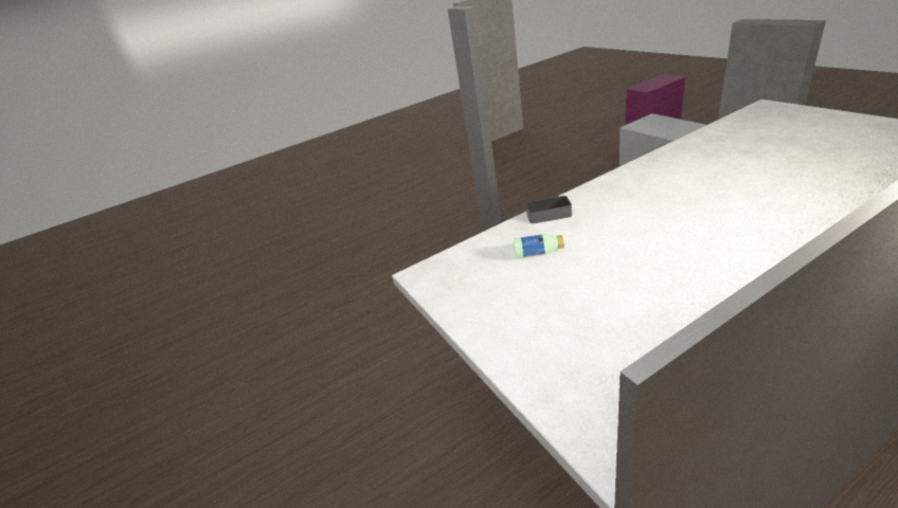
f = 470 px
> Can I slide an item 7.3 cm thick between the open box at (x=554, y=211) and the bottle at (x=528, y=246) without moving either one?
Yep
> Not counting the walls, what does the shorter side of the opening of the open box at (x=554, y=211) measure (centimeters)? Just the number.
5.4
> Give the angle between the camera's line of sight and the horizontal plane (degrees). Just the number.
33
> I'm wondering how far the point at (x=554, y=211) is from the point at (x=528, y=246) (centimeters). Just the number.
17.6
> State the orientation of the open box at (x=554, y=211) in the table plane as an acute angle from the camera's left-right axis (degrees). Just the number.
3
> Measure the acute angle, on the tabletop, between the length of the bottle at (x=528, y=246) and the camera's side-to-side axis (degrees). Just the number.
0
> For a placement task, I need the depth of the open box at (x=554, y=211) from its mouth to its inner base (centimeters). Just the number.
2.9
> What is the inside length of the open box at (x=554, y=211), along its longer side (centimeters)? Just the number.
10.2
